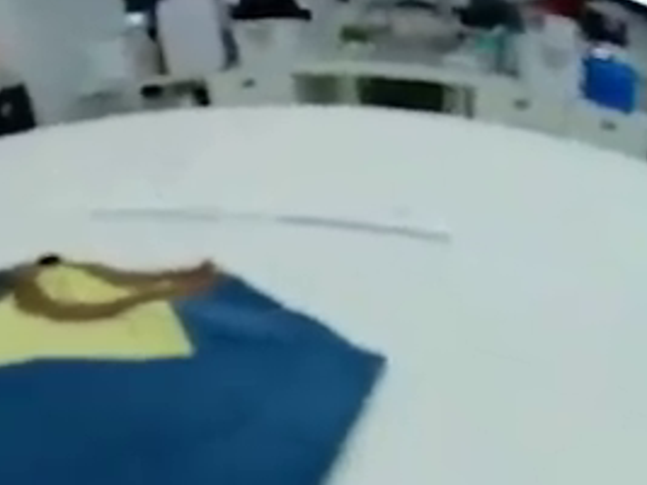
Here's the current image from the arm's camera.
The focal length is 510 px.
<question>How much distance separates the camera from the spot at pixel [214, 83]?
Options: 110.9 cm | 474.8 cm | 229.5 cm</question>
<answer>229.5 cm</answer>
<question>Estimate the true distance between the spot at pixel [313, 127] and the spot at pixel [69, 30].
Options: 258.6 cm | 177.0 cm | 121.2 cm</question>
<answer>258.6 cm</answer>
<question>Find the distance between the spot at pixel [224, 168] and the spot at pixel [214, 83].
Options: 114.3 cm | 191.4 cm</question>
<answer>191.4 cm</answer>
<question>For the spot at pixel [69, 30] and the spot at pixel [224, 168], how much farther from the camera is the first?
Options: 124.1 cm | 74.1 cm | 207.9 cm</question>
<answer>207.9 cm</answer>
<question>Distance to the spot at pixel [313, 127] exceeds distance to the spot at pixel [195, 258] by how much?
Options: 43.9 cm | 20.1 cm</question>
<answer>43.9 cm</answer>
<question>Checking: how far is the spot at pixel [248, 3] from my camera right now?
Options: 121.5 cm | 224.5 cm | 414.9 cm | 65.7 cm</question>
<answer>414.9 cm</answer>
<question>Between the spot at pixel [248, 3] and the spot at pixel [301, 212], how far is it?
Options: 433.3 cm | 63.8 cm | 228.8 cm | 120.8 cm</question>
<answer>433.3 cm</answer>
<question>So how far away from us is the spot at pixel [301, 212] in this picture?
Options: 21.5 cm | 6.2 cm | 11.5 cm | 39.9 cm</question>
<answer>39.9 cm</answer>
